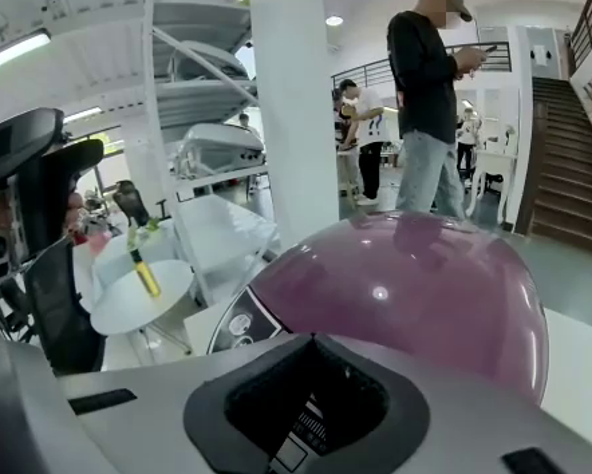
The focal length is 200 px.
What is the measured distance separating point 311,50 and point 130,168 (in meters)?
4.78

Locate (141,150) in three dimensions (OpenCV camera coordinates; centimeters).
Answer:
(-337.7, -184.9, 366.2)

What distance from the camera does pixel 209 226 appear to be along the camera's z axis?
150.8cm

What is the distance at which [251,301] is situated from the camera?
0.534 feet

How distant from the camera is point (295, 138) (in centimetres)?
77.6

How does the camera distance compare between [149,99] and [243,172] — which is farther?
[243,172]

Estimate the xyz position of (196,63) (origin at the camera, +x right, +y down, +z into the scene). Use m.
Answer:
(-0.436, -0.727, 0.660)

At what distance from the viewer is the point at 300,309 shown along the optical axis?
0.449 ft

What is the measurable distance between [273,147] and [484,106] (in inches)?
230.01

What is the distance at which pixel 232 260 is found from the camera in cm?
104.2

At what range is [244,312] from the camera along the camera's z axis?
156mm

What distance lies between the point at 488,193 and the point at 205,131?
3.95 meters

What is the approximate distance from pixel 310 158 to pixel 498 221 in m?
2.31

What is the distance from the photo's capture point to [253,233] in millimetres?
1273

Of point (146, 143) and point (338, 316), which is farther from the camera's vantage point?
point (146, 143)

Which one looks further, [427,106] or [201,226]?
[201,226]

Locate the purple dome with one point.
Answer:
(411, 292)

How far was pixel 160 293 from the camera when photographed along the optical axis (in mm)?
706
